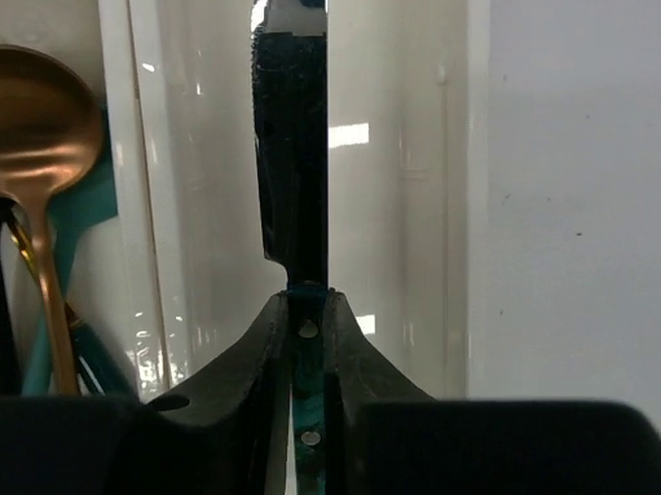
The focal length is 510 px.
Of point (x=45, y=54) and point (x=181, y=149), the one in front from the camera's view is point (x=45, y=54).
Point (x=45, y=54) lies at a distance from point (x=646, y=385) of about 29 cm.
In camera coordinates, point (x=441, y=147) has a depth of 17 cm.
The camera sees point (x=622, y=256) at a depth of 23 cm.
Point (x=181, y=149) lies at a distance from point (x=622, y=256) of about 20 cm.
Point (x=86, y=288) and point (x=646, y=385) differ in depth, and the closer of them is point (x=86, y=288).
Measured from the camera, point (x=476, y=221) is 16 cm away.
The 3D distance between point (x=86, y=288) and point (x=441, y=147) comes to 14 cm.
